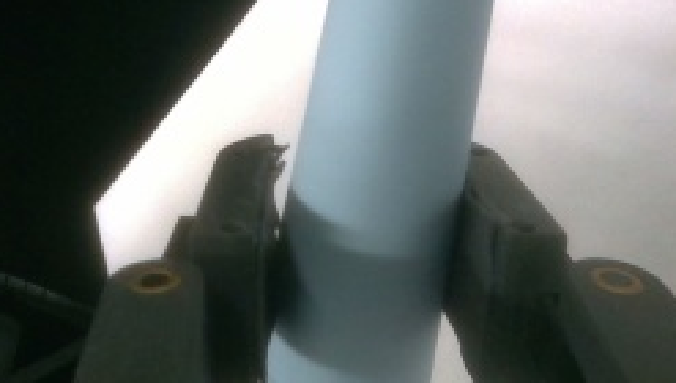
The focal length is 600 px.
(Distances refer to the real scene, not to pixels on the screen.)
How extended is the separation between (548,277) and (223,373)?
4.1cm

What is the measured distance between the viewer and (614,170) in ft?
0.486

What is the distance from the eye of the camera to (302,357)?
8.5cm

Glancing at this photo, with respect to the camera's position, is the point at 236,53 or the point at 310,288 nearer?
the point at 310,288

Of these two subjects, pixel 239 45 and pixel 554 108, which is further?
pixel 239 45

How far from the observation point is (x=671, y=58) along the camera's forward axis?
152mm

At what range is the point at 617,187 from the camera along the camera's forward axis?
14.6cm

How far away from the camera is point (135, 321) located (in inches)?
2.45

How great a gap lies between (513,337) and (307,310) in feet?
0.088

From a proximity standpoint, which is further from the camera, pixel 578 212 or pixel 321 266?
pixel 578 212

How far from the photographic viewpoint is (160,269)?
0.235 ft

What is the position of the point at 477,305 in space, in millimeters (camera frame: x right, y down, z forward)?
(17, 14, 78)

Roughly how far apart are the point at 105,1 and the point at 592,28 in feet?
2.113

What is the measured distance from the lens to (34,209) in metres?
0.769

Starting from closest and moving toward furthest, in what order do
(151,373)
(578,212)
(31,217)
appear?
1. (151,373)
2. (578,212)
3. (31,217)

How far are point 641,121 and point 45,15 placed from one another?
27.94 inches

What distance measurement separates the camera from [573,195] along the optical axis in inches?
6.02

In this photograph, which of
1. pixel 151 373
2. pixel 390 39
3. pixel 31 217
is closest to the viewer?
pixel 151 373

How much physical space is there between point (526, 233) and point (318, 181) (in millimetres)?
28

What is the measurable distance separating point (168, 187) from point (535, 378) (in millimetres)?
298

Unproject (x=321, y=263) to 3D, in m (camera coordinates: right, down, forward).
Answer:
(-0.002, 0.010, 0.082)

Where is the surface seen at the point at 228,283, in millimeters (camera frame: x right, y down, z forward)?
(-13, 11, 72)

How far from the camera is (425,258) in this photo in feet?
0.272
